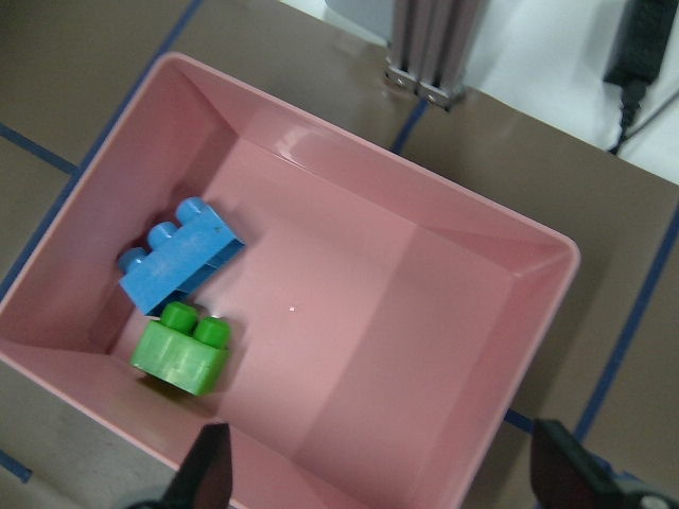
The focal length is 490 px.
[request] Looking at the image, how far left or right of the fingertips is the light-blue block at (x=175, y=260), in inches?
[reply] Close to 5.8 inches to the left.
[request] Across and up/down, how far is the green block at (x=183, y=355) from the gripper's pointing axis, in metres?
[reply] It's 0.138 metres to the left and 0.042 metres down in the gripper's frame.
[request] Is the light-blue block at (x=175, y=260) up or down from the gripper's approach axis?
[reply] Go up.
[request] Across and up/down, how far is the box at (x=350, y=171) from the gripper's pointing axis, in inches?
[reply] To center the box at (x=350, y=171) on the tool axis, the gripper moves 0.2 inches to the left and 4.0 inches up.
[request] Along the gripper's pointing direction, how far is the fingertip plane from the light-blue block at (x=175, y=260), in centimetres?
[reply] About 24.1 centimetres, forward only.
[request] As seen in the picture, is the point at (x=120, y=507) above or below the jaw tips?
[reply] The point at (x=120, y=507) appears below the jaw tips in the picture.
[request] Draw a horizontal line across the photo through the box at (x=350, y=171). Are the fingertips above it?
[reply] No.
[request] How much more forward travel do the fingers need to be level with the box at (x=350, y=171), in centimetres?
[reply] I'd say 23.5 centimetres.
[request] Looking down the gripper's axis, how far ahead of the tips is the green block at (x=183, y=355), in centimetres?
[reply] Roughly 22.4 centimetres ahead of the tips.
